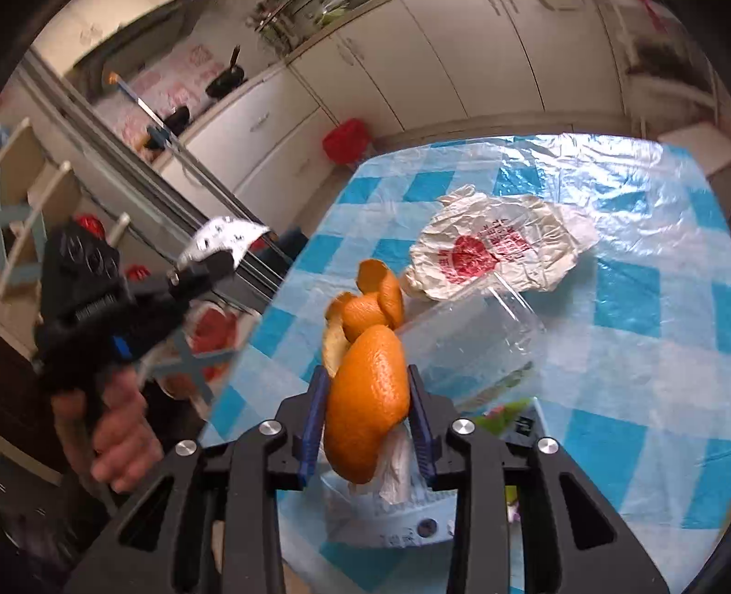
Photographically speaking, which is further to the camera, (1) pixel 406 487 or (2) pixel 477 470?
(1) pixel 406 487

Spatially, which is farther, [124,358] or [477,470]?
[124,358]

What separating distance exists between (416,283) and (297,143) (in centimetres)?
138.8

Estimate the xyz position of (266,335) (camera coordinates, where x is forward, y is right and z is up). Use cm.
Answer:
(32.7, -12.1, -4.6)

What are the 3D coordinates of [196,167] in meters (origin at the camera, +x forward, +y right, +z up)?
(0.653, -0.488, 0.379)

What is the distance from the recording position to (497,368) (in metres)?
0.122

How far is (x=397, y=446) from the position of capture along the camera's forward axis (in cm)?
10.1

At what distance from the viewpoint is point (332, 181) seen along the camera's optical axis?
4.930 feet

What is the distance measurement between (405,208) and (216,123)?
116.6 cm

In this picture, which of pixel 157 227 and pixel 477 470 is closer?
pixel 477 470

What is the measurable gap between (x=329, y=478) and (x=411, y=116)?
1497mm

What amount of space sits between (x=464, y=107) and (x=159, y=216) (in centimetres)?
125.6

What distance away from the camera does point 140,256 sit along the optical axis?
1.528ft

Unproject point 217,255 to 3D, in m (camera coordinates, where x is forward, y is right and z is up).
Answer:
(0.164, -0.095, 0.028)

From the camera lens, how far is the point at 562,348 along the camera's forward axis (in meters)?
0.149

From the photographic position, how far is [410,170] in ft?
1.156

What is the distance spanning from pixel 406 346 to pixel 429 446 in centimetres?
7.6

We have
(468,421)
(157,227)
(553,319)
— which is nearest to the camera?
(468,421)

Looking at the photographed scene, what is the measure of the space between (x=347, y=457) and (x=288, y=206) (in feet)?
4.551

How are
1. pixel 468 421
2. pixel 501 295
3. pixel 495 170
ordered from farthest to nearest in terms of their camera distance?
1. pixel 495 170
2. pixel 501 295
3. pixel 468 421

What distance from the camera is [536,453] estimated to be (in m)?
0.061

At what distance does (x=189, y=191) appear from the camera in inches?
37.77

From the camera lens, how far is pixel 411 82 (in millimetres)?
1014
